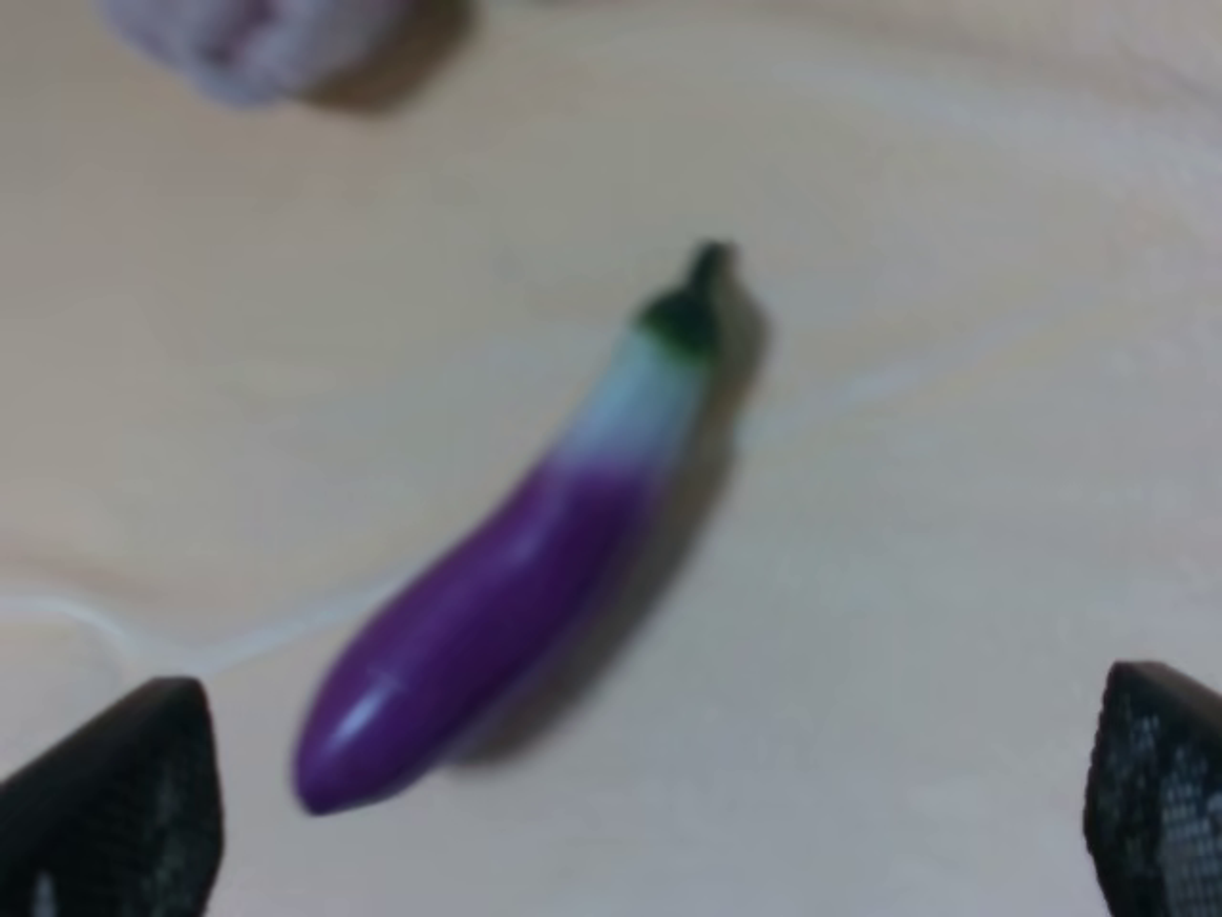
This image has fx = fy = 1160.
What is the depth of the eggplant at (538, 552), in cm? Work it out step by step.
Physical span: about 18.2 cm
Edge pixels: (311, 811), (723, 344)
Span in pixels = sqrt((723 - 311)^2 + (811 - 344)^2) = 623 px
Depth = focal length * physical span / span in pixels = 1160 * 18.2 / 623 = 33.9 cm
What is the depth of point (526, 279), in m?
0.393
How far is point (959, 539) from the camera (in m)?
0.340
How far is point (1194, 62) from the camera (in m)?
0.327
